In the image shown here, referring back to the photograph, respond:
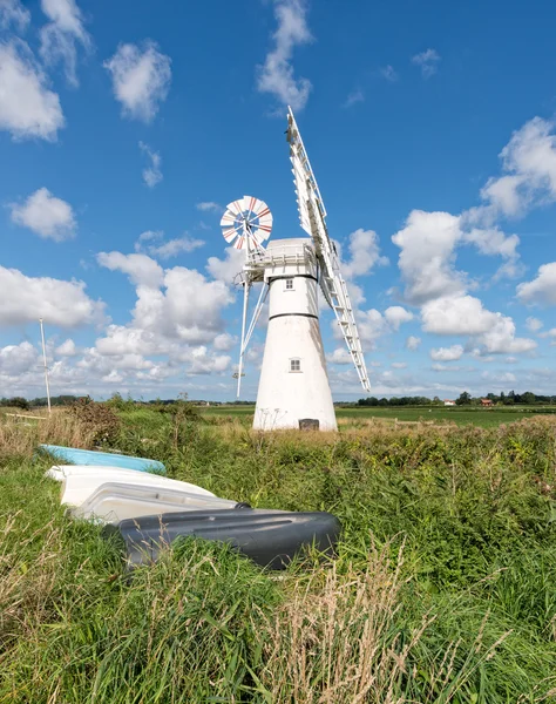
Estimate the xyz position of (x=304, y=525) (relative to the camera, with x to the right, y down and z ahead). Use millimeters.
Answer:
(260, 1704, 4656)

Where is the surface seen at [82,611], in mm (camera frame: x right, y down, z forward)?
(-1215, 1616, 2941)

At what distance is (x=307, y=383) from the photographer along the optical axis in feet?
65.4

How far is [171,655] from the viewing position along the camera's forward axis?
2396 mm

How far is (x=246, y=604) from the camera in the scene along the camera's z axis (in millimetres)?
2734

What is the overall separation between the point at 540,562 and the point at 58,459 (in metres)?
8.52

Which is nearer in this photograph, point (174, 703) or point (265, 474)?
point (174, 703)

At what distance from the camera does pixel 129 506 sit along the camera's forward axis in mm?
5184

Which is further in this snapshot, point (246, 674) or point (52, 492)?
point (52, 492)

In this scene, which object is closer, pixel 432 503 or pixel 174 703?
pixel 174 703

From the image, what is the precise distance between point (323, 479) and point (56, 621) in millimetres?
4217

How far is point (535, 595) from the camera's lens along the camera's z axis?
3883 mm

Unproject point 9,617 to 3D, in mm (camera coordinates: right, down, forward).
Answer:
(-1646, 1632, 2904)

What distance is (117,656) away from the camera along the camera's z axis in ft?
7.88

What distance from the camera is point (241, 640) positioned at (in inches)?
99.3

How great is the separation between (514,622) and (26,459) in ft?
29.9

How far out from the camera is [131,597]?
2893mm

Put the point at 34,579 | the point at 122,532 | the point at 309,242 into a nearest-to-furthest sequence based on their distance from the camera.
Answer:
1. the point at 34,579
2. the point at 122,532
3. the point at 309,242

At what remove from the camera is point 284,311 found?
20688 mm

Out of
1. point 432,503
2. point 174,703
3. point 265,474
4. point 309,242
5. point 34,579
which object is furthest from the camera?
point 309,242

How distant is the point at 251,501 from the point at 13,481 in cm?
380

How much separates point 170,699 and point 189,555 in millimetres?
1492

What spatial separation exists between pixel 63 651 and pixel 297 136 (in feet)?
71.1
